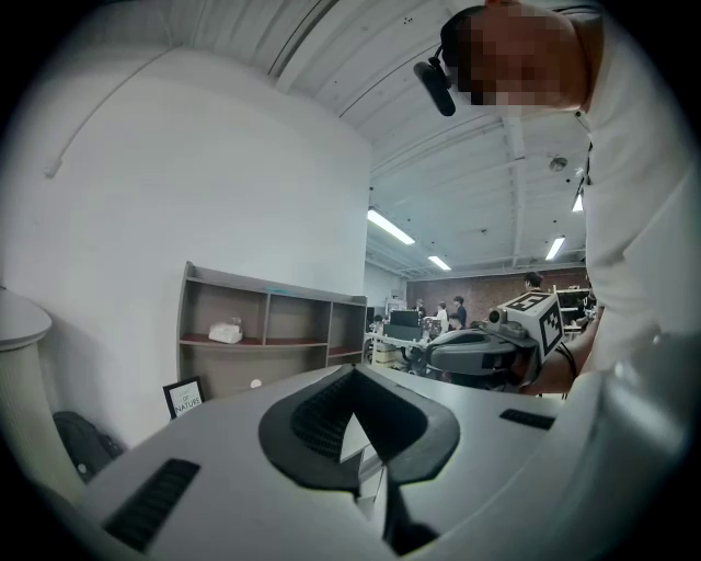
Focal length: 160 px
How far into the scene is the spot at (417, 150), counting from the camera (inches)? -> 56.2
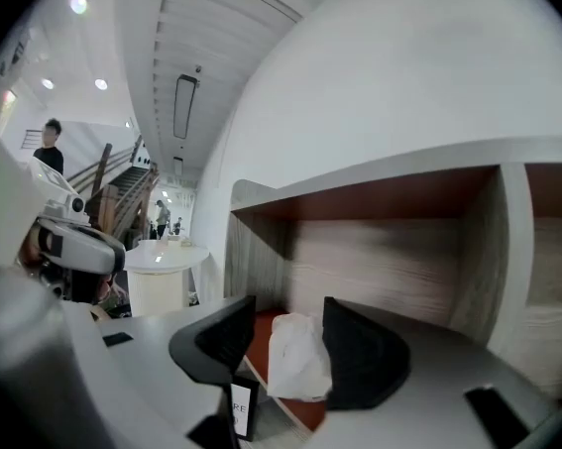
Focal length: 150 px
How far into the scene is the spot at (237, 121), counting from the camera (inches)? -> 42.4
